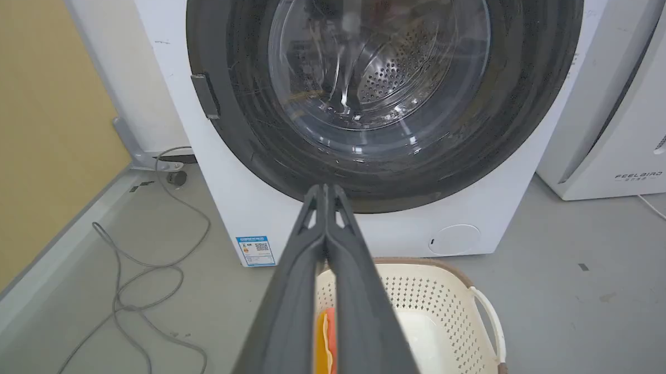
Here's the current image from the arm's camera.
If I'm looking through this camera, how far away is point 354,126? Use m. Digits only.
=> 0.470
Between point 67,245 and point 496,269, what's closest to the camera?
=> point 496,269
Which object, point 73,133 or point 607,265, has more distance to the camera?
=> point 73,133
